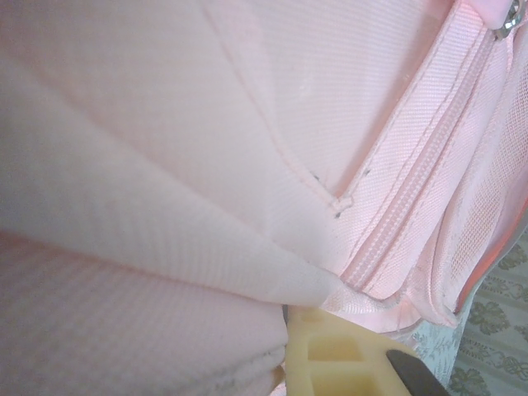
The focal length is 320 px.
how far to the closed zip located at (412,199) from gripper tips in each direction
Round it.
0.05m right, then 0.02m up, then 0.03m forward.
